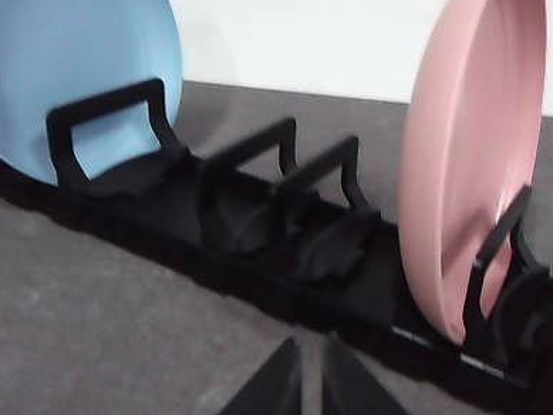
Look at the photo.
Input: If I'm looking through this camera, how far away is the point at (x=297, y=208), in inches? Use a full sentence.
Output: In this image, the depth of the point at (x=297, y=208) is roughly 17.2 in.
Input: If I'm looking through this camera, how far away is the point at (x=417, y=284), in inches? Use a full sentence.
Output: In this image, the depth of the point at (x=417, y=284) is roughly 11.0 in.
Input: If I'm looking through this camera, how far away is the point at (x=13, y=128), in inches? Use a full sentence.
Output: In this image, the depth of the point at (x=13, y=128) is roughly 16.9 in.
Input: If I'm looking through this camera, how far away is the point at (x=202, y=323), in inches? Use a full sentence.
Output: In this image, the depth of the point at (x=202, y=323) is roughly 14.1 in.
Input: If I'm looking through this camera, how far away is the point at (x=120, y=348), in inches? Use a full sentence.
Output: In this image, the depth of the point at (x=120, y=348) is roughly 13.2 in.
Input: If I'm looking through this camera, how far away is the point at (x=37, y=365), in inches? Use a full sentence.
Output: In this image, the depth of the point at (x=37, y=365) is roughly 12.7 in.
